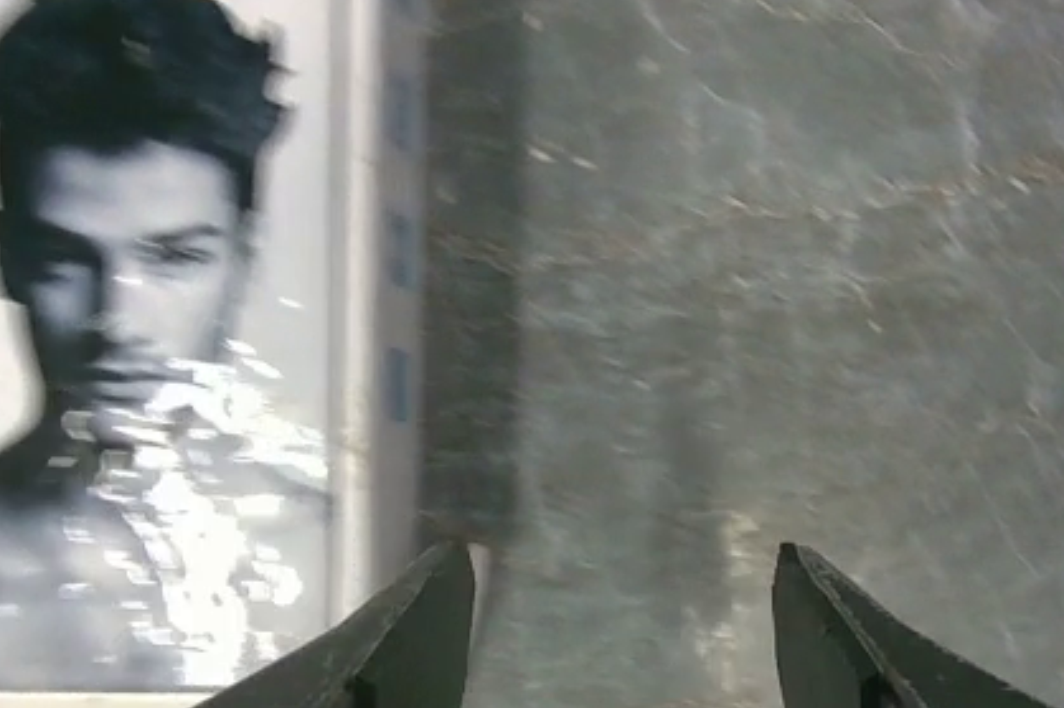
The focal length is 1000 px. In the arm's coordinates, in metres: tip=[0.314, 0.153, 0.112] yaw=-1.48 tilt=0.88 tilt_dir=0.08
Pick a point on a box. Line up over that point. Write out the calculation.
Box: pixel (128, 173)
Going straight down, the gripper lands at: (622, 520)
Gap right in the image ≈ -0.091 m
Gap up in the image ≈ 0.071 m
Image right, in the arm's axes = (cos(yaw), sin(yaw)) = (cos(-1.48), sin(-1.48)) = (0.091, -0.996)
Image up, in the arm's axes = (-sin(yaw), cos(yaw)) = (0.996, 0.091)
Move = gap right × image right + gap up × image up = -0.091 × (0.091, -0.996) + 0.071 × (0.996, 0.091) = (0.062, 0.097) m
Goal = tip + move = (0.314, 0.153) + (0.062, 0.097) = (0.376, 0.250) m
Distance to move = √(0.062² + 0.097²) = 0.115 m
Already lined up (within 0.02 m)? 0.115 ≥ 0.02, so no
